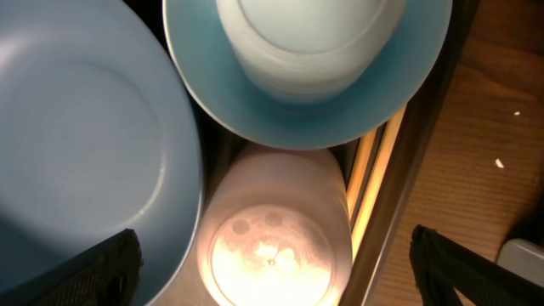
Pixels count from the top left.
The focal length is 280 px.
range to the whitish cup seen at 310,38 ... 0.08 metres
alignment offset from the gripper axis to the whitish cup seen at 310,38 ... right: 0.01 metres, up: 0.07 metres
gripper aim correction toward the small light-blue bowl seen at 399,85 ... right: 0.06 metres, up: 0.05 metres
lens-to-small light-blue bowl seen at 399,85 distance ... 0.12 metres
